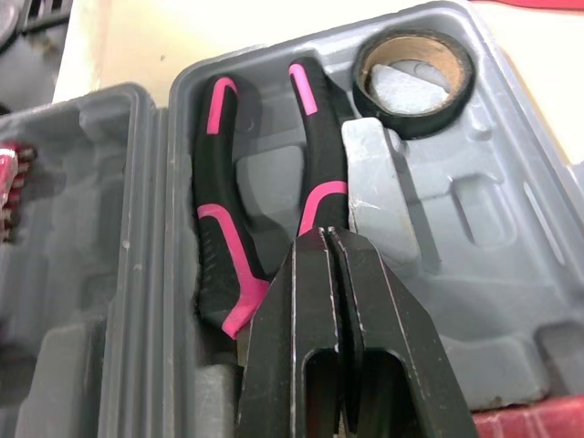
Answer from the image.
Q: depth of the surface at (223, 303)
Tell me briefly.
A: Measured from the camera, the surface at (223, 303) is 3.9 in away.
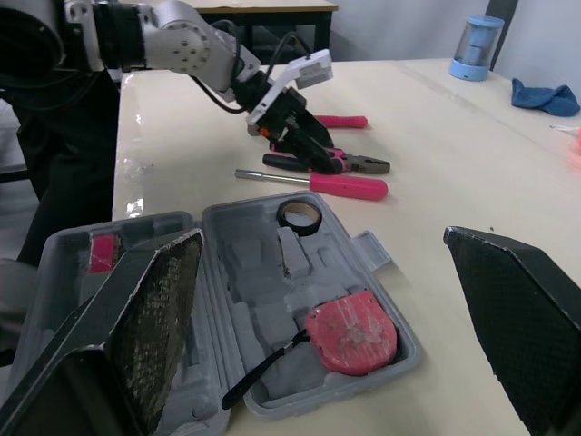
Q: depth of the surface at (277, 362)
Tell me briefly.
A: Measured from the camera, the surface at (277, 362) is 9.5 in away.
